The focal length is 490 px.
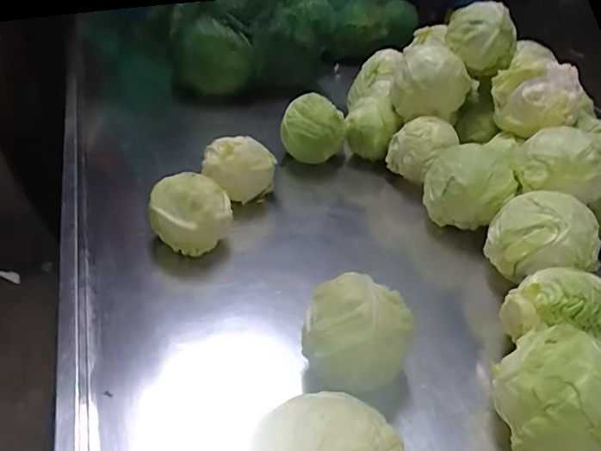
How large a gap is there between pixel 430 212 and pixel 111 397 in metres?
0.485

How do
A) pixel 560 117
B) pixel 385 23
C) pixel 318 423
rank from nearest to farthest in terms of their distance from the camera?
pixel 318 423 → pixel 560 117 → pixel 385 23

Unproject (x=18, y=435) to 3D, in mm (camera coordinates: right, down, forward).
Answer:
(-635, 474, 1108)

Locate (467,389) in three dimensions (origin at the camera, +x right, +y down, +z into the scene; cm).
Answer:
(18.1, 17.8, 53.6)

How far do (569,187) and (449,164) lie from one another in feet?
0.509

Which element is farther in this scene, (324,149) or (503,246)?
(324,149)

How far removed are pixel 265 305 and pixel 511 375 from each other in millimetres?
288

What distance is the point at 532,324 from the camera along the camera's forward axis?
524 millimetres

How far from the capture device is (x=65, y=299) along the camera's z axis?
0.554 meters

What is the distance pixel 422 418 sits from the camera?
1.637 feet

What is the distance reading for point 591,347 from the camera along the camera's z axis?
425mm

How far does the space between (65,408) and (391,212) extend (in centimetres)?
56.9

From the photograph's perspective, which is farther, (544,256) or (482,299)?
(482,299)

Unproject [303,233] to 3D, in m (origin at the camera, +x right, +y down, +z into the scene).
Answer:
(0.004, 0.012, 0.708)

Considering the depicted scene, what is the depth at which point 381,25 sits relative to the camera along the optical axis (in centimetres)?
121.2

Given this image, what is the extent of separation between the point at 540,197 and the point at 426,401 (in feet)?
0.945

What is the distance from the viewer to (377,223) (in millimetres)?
853

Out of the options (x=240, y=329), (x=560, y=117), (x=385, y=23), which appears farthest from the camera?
(x=385, y=23)

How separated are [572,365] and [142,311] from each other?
0.462m

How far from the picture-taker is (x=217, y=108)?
0.967 m

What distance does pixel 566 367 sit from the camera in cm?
41.6

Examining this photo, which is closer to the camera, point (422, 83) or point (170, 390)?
point (170, 390)

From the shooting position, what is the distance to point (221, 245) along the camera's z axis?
656mm
